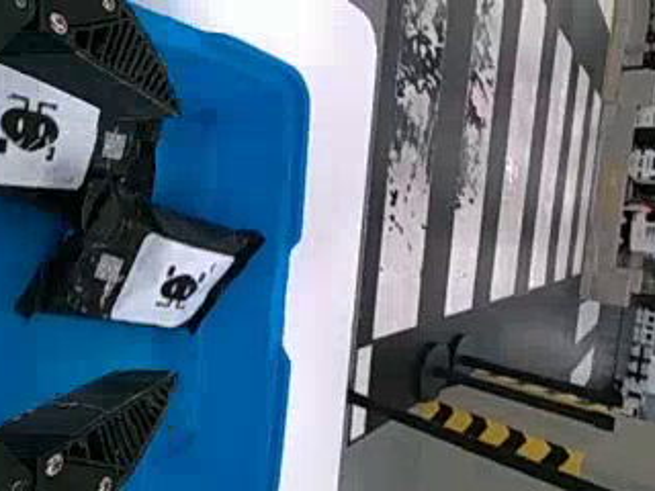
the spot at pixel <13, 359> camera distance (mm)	256
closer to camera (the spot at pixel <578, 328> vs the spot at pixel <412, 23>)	spot at pixel <412, 23>
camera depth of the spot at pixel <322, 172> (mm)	433
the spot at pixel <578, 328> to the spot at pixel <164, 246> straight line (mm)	6748
